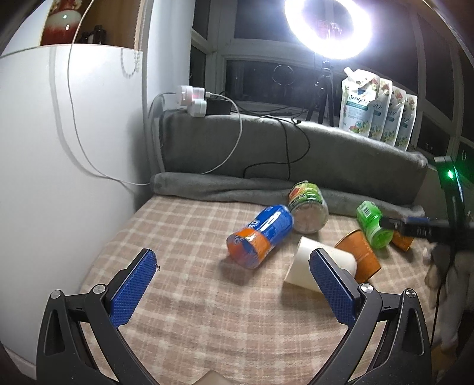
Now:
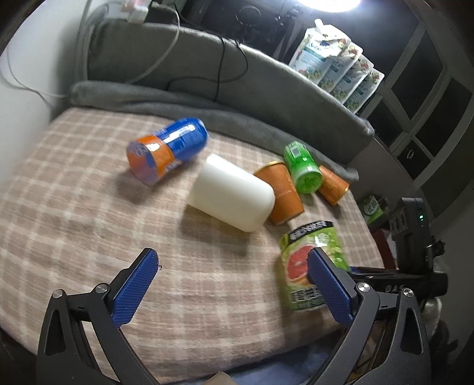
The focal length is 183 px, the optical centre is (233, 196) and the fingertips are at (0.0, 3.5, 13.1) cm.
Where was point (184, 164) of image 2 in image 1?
[277, 247]
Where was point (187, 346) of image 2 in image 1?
out of view
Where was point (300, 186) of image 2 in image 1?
[375, 243]
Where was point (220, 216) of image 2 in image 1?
[312, 287]
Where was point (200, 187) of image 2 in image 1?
[295, 267]
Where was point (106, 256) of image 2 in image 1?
[218, 329]
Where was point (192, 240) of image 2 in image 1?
[291, 310]
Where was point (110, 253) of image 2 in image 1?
[222, 326]
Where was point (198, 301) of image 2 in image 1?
[297, 356]
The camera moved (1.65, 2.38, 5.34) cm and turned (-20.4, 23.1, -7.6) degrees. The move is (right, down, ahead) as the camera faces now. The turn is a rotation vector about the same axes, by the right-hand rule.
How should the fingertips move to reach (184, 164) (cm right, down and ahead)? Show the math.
Same point in image 1: (277, 247)
Lens distortion: too large to triangulate
Depth by eye ≈ 28.1 cm
Right of the camera ≈ -7.8 cm
Down from the camera ≈ -5.1 cm
From the fingertips = (right, down, depth) - fingertips = (-7.8, -5.1, 28.1) - (0.0, 3.5, 13.1) = (-7.8, -8.6, 15.0) cm
Would the fingertips close on that exact spot? no
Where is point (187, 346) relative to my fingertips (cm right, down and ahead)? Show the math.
Same point in image 1: out of view, so can't triangulate
Depth by eye ≈ 12.9 cm
Right of the camera ≈ -4.5 cm
Down from the camera ≈ 14.6 cm
From the fingertips = (right, down, depth) - fingertips = (-4.5, 14.6, 12.9) - (0.0, 3.5, 13.1) = (-4.5, 11.1, -0.2) cm
Would the fingertips close on that exact spot? no
